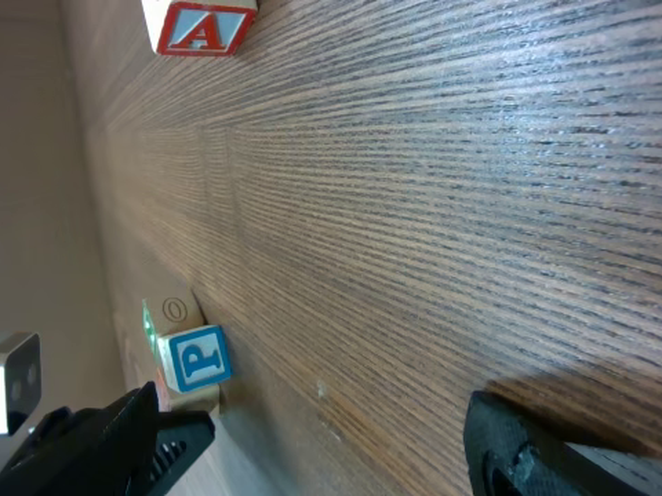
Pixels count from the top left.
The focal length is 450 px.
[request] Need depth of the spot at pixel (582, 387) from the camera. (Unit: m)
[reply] Its depth is about 0.076 meters.
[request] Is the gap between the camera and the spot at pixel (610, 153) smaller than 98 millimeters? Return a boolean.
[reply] True
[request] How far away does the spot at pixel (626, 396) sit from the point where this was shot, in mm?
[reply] That's 70 millimeters.
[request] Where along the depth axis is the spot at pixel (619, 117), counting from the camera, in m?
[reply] The spot at pixel (619, 117) sits about 0.064 meters away.
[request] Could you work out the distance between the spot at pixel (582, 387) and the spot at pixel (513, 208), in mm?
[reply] About 32 millimeters, straight-line.
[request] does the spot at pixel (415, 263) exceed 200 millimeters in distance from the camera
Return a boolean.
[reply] False
